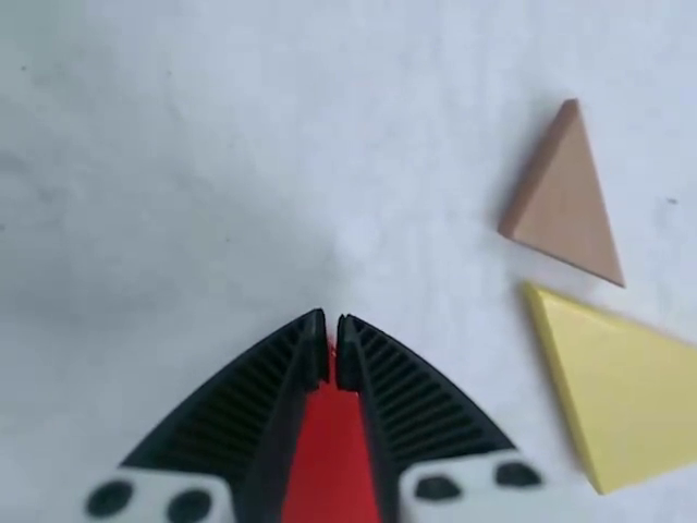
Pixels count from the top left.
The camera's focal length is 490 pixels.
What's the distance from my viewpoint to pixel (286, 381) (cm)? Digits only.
10.2
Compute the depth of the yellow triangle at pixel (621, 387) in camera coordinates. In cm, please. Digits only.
13.0
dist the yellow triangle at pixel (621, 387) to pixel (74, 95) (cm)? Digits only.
15.5
